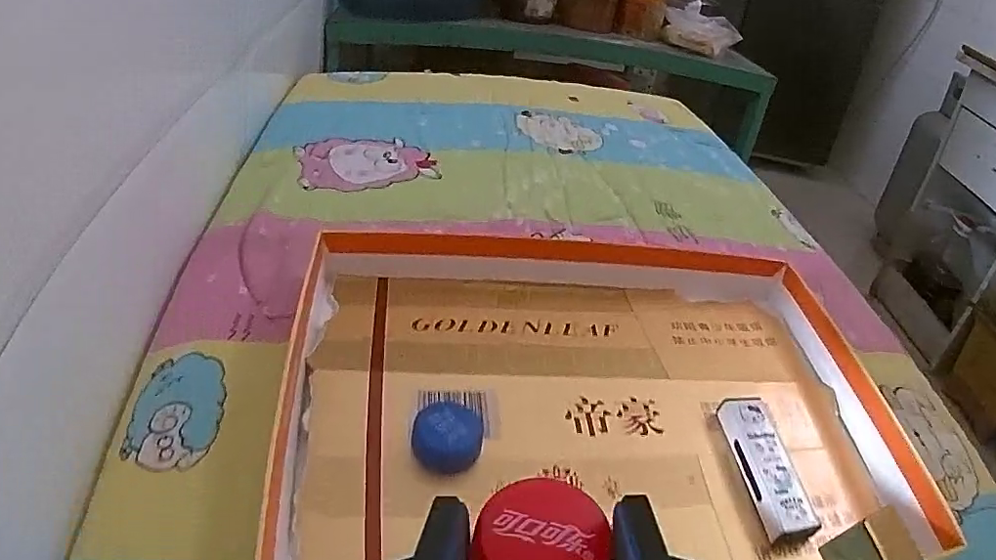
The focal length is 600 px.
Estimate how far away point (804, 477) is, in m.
0.285
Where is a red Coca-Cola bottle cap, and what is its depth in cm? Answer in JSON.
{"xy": [541, 548], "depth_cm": 11.9}
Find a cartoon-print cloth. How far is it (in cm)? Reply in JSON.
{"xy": [454, 165], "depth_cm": 47.8}
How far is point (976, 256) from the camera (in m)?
1.254
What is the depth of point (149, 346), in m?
0.294
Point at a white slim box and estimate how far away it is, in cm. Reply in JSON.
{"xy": [768, 465], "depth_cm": 26.9}
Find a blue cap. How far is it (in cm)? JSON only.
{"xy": [446, 436], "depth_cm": 24.5}
